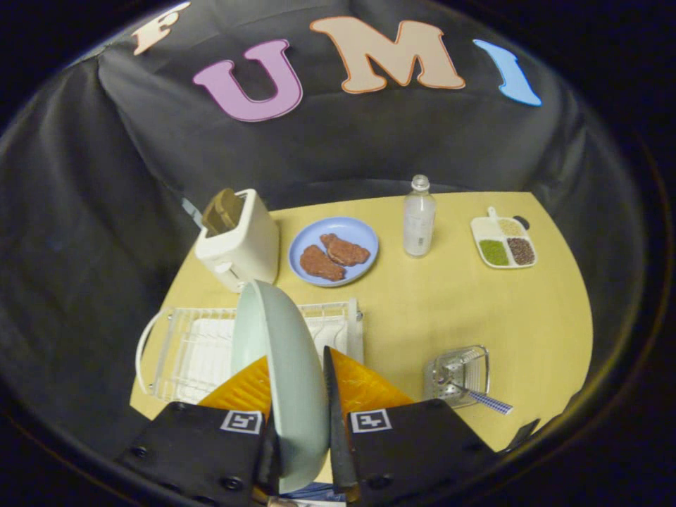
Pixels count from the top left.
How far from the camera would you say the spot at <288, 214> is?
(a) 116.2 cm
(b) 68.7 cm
b
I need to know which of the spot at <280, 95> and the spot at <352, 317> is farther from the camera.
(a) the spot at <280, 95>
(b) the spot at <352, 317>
a
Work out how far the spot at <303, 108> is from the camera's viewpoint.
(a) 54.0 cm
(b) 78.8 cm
a
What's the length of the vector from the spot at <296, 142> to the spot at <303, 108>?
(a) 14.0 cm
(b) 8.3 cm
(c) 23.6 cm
a
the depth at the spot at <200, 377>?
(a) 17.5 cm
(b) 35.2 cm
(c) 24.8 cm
b
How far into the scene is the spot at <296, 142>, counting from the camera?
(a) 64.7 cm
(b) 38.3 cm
a
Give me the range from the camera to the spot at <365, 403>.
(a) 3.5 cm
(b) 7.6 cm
b
